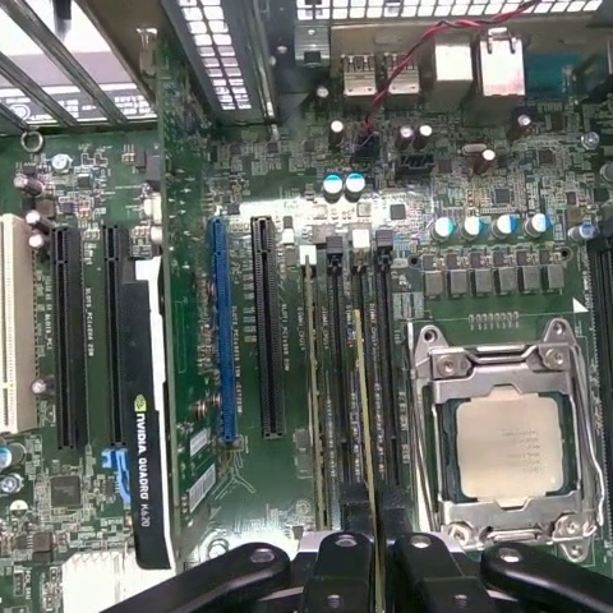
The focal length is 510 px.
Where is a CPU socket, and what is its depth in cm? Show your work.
Pixel: (507, 441)
Edge pixels: (420, 447), (594, 439)
Apparent span = sqrt((594 - 420)^2 + (447 - 439)^2) = 174 px
Real span: about 7.4 cm
Depth = focal length * real span / apparent span = 510 * 7.4 / 174 = 21.7 cm
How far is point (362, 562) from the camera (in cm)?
10.6
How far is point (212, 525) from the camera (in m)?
0.21
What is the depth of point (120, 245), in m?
0.20
